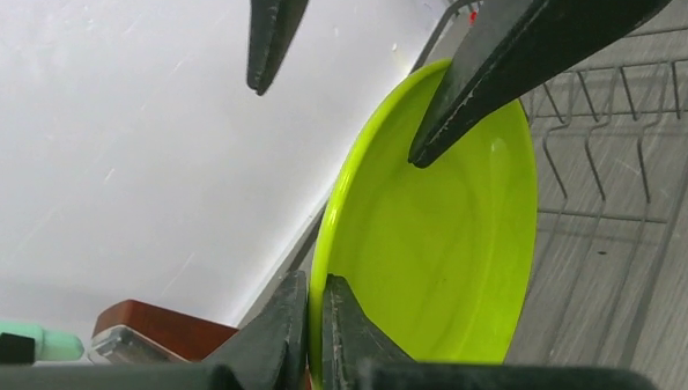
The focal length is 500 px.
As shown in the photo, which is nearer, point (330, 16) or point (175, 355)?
point (175, 355)

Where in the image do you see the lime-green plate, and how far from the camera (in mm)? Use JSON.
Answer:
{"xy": [444, 247], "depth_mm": 204}

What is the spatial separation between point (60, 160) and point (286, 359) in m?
0.459

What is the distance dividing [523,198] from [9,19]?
1.441 feet

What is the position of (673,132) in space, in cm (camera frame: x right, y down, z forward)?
(27.5, -5.2, 43.1)

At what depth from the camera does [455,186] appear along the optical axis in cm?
20.3

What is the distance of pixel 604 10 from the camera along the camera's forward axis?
0.368ft

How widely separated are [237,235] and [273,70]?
46.8 cm

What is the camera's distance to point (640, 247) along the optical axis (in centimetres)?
38.4

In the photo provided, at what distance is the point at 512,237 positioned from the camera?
0.230m

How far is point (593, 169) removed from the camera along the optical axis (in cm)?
43.3

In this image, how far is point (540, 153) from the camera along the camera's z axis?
19.37 inches

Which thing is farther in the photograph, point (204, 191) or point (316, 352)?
point (204, 191)

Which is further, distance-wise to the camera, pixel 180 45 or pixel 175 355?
pixel 180 45

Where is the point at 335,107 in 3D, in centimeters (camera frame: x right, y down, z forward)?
(-1.1, -11.4, 66.3)

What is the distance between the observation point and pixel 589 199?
0.432 meters

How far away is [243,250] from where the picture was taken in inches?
23.68

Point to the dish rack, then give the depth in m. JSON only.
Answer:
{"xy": [641, 119], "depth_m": 0.456}

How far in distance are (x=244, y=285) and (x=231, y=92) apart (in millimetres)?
232
